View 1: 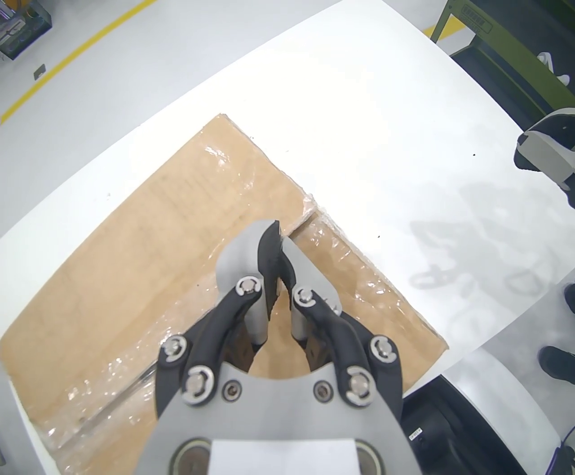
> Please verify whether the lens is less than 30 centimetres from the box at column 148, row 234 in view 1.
yes
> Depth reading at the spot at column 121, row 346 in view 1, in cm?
roughly 16 centimetres
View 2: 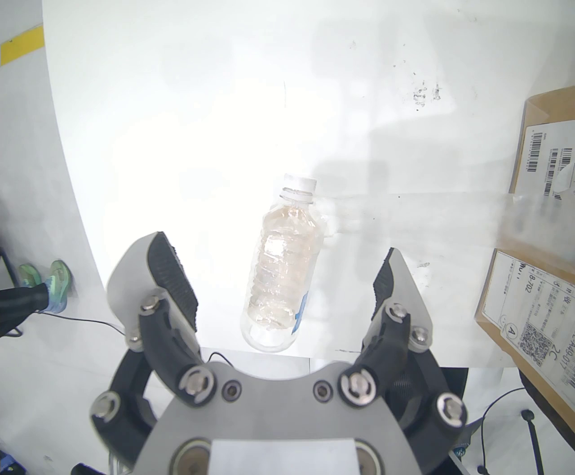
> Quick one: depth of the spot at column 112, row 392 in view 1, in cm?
roughly 15 centimetres
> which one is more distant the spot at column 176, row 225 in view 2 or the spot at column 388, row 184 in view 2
the spot at column 176, row 225 in view 2
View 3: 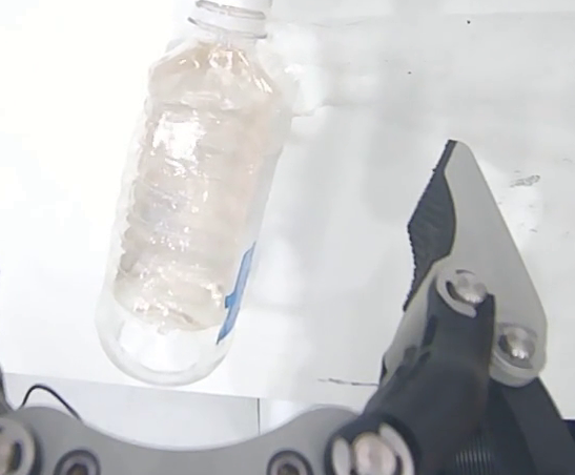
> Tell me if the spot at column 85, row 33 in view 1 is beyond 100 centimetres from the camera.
yes
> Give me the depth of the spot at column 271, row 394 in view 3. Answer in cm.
roughly 33 centimetres
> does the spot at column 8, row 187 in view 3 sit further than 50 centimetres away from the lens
no
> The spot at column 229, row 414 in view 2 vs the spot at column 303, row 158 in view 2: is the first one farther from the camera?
no
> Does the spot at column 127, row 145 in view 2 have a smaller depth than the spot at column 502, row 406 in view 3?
no
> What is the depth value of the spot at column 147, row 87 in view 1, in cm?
roughly 120 centimetres
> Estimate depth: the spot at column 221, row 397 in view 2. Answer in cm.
roughly 6 centimetres
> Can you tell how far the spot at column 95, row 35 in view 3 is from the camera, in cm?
roughly 21 centimetres
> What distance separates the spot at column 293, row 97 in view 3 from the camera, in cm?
roughly 23 centimetres
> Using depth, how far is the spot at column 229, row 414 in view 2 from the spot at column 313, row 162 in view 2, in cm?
roughly 21 centimetres
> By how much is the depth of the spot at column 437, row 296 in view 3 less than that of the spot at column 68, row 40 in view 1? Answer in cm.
130 centimetres
